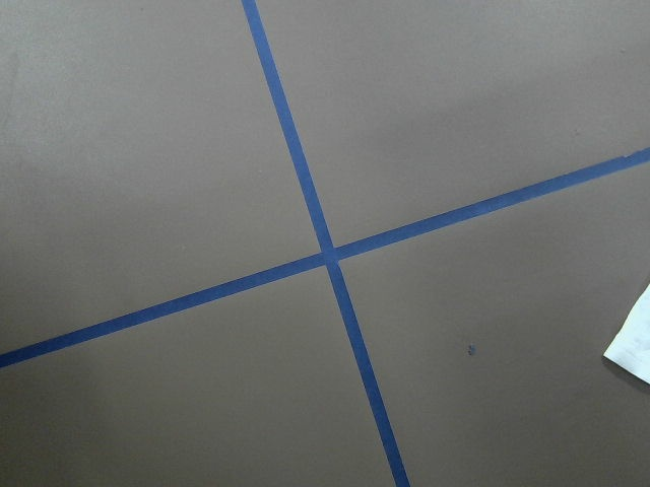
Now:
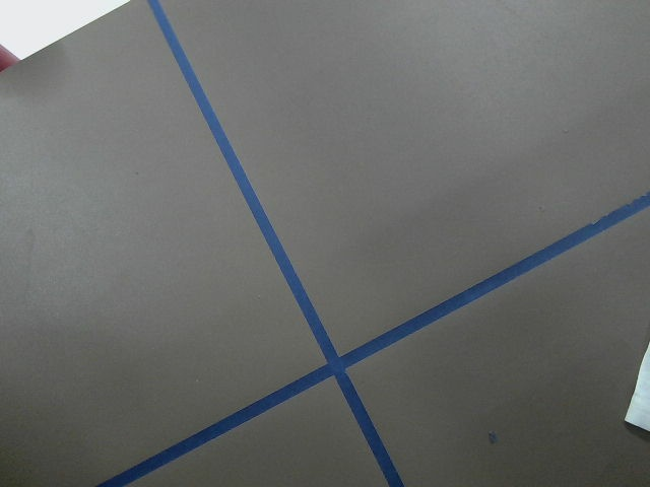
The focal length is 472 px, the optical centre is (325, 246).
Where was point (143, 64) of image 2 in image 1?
out of view
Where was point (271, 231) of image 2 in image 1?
[284, 103]
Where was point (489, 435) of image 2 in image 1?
[468, 347]
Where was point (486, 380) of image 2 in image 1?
[478, 295]
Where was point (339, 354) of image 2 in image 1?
[335, 245]
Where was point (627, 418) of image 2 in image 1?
[606, 353]
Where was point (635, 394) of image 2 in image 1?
[620, 332]
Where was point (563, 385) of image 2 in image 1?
[552, 312]
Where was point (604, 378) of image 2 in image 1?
[594, 313]
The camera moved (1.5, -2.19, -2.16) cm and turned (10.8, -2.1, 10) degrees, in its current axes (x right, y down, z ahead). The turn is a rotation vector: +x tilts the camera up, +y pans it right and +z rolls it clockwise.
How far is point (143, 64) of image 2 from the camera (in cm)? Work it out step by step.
Same point in image 1: out of view, so can't triangulate
Estimated depth: about 44.5 cm
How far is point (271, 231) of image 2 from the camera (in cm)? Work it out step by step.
Same point in image 1: (284, 103)
Lens distortion: small
With the camera's turn undone = (284, 103) rotated by (-10.8, 2.1, -10) degrees = (287, 203)
Disparity in y = 203 - 231 = -28 px
Pixels from centre = 203 - 246 = -43 px
Depth = (focal length * move down - pixels from centre * move ahead) / disparity = (472 * (-2.19) - (-43) * (-2.16)) / (-28) = (-1033.68 - 92.88) / (-28) = -1126.56 / (-28) = 40.2 cm
